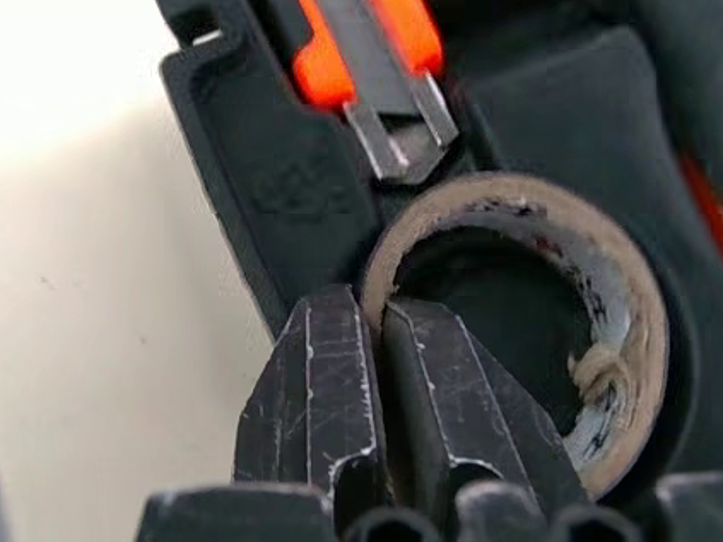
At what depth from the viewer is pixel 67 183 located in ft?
0.49

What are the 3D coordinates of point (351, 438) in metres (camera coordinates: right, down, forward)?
(-0.001, 0.016, 0.064)

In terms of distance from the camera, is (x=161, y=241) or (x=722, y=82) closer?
(x=722, y=82)

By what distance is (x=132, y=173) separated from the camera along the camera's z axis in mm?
150

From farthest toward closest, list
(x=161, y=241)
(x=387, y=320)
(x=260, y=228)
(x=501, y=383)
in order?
1. (x=161, y=241)
2. (x=260, y=228)
3. (x=387, y=320)
4. (x=501, y=383)

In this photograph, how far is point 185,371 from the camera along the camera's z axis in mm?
138

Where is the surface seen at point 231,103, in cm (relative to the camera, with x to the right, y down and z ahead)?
(-2.4, -3.1, 12.7)

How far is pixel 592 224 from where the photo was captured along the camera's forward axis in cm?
10.2

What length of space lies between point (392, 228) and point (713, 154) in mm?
64

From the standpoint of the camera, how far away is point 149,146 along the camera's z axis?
15.1 cm

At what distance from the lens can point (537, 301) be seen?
0.393 ft

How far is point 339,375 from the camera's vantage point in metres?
0.07

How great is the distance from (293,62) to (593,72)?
5.7 centimetres

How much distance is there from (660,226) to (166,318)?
0.317 feet

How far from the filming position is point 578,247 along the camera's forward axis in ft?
0.35

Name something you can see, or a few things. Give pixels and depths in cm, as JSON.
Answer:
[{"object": "tape roll", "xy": [631, 296], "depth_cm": 10.1}]

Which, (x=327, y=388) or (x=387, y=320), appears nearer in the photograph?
(x=327, y=388)

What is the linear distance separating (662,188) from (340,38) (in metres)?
0.07
